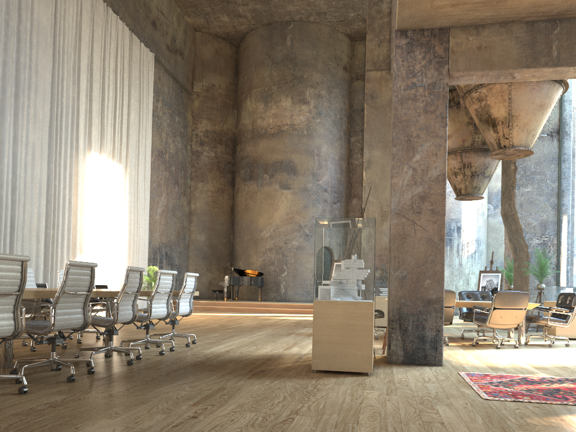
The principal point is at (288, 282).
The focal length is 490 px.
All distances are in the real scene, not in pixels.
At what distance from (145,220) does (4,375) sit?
13.4m

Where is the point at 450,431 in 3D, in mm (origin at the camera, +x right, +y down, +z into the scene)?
(968, 885, 2939)

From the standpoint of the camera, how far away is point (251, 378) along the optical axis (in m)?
4.53

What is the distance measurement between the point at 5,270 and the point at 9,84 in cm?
877

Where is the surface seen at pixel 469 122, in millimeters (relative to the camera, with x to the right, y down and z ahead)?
(4953, -4383, 13498)

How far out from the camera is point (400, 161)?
5691 mm

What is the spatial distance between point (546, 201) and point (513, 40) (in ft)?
22.6

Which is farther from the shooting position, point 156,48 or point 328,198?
point 328,198

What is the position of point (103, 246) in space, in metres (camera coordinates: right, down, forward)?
(-5.22, -1.02, 13.97)

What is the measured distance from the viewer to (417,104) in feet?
18.6

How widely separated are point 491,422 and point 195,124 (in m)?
19.8

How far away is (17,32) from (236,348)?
890 cm

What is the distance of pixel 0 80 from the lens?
10148mm

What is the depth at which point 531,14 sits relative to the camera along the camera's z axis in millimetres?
5325

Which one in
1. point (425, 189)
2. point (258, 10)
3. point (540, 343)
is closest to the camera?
point (425, 189)

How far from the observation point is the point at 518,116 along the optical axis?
30.8ft

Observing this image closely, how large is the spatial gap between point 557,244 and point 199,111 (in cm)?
1508

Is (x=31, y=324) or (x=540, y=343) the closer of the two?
(x=31, y=324)

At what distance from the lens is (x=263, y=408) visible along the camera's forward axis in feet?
11.2

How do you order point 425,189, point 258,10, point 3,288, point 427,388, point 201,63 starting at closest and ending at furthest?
point 3,288 < point 427,388 < point 425,189 < point 258,10 < point 201,63

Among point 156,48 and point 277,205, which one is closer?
point 156,48

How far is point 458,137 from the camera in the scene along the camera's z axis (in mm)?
13789

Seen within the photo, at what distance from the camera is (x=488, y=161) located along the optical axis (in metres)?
13.9
